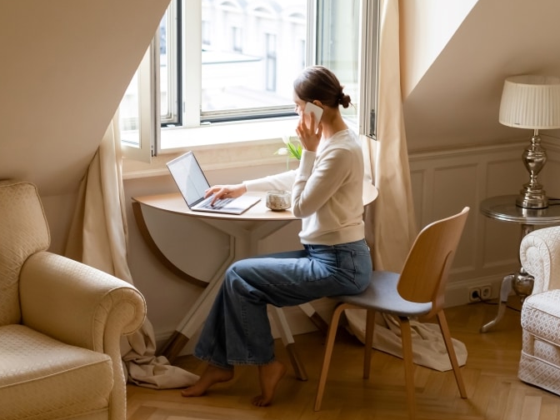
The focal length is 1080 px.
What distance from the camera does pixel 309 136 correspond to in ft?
12.8

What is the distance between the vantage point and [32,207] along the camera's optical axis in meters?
3.91

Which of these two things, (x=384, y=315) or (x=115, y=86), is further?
(x=384, y=315)

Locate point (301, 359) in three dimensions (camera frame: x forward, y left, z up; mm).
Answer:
(4391, -87, -608)

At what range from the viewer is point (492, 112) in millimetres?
4972

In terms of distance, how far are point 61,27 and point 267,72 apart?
1957 millimetres

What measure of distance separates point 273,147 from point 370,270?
87 centimetres

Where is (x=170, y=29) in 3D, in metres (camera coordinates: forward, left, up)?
(4.19, 0.42, 0.70)

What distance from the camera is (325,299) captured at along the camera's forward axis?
4.83 m

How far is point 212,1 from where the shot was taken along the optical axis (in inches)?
197

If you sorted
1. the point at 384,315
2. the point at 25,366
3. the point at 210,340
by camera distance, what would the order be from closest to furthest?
the point at 25,366 → the point at 210,340 → the point at 384,315

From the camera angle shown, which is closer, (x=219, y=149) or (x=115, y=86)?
(x=115, y=86)

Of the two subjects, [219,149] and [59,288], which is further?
[219,149]

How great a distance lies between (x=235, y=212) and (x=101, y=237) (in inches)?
20.8

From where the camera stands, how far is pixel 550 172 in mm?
5215

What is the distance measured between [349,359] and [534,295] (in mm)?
817

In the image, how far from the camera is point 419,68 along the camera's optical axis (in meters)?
4.49

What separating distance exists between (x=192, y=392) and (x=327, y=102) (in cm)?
120

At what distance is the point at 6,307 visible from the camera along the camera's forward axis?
3804mm

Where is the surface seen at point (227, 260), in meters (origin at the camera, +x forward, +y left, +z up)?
(4.39, 0.21, -0.20)

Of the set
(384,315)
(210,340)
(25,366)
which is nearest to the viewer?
(25,366)

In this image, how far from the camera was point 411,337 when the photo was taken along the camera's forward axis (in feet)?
13.7

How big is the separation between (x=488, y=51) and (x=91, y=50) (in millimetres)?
1803
